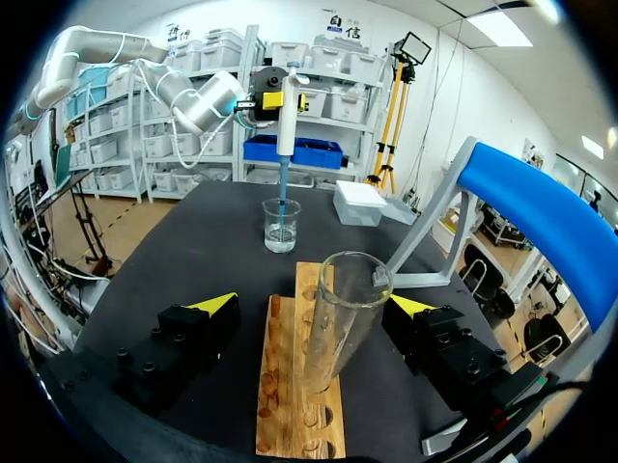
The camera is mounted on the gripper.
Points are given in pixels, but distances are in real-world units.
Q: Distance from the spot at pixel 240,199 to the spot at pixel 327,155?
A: approx. 122.9 cm
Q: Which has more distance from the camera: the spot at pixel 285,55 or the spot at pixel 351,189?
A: the spot at pixel 285,55
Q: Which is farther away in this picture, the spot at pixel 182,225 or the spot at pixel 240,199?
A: the spot at pixel 240,199
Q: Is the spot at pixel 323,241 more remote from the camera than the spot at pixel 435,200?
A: yes
